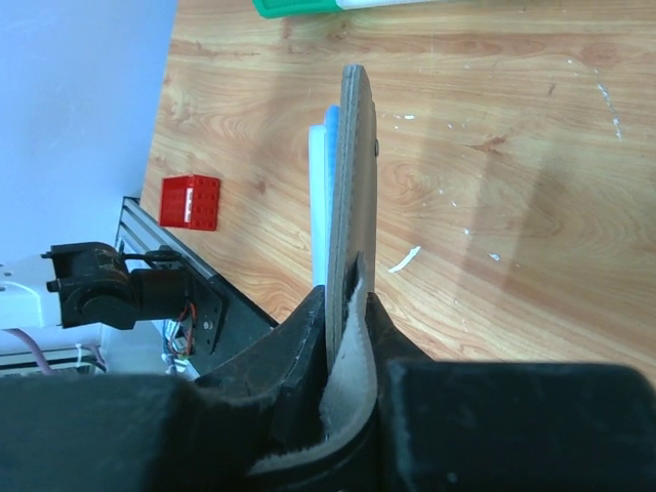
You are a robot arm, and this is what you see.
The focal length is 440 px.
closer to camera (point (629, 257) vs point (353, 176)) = Point (353, 176).
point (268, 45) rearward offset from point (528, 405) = 17.6 in.
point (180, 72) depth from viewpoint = 25.6 in.
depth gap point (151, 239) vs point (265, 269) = 9.3 in.
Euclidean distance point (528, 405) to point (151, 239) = 28.3 in.
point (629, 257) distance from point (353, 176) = 7.0 in.
